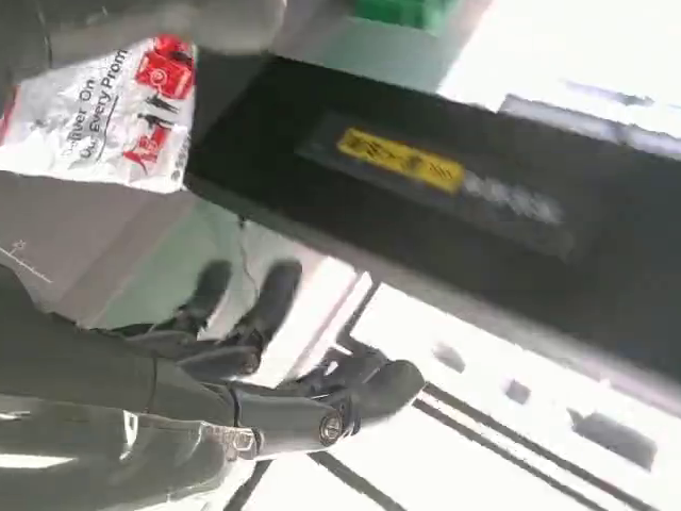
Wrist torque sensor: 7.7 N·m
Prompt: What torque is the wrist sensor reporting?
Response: The wrist sensor is reporting a torque of 7.7 N·m.

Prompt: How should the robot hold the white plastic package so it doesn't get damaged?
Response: It should grip the package gently but firmly, so the thin plastic doesn't tear or slip.

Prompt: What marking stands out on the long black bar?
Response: A yellow label with black symbols

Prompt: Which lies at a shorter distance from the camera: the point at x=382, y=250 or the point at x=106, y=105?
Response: The point at x=106, y=105 is nearer the lens.

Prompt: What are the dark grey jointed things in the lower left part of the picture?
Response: They look like the fingers of a robotic hand.

